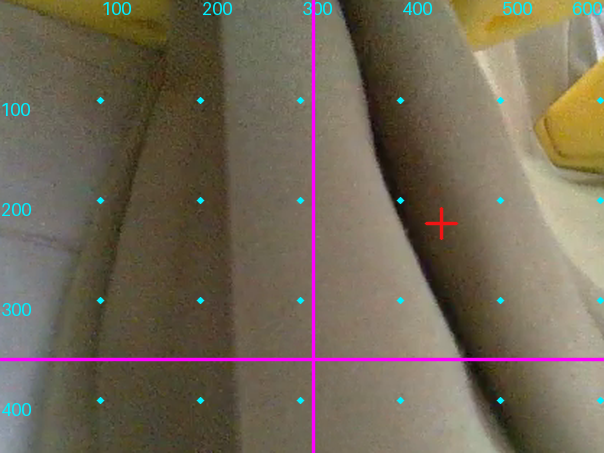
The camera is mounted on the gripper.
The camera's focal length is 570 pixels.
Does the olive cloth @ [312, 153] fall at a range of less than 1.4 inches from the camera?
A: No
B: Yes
A
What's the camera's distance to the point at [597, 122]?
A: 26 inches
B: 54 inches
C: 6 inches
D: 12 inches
C
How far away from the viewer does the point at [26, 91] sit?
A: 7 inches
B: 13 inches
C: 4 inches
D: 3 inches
D
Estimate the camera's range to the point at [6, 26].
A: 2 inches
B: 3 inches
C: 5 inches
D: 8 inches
B
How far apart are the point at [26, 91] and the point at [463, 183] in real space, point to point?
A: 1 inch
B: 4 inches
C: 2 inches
C
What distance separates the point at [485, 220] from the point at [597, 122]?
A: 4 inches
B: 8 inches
A
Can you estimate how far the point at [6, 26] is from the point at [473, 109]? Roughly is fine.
2 inches
